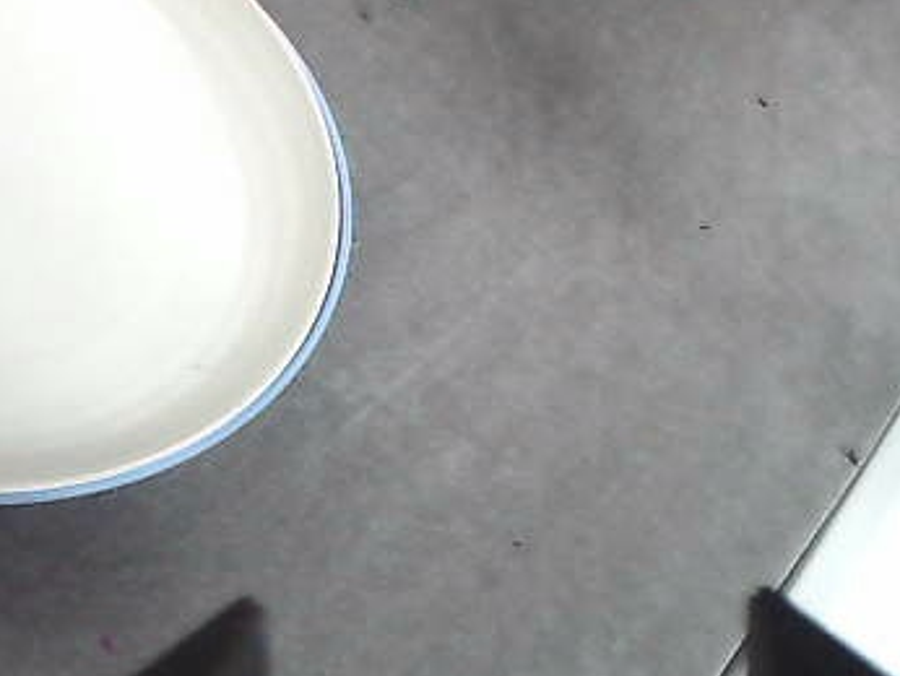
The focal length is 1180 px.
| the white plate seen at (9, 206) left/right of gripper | Left. |
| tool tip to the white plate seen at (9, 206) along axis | 20 centimeters. |
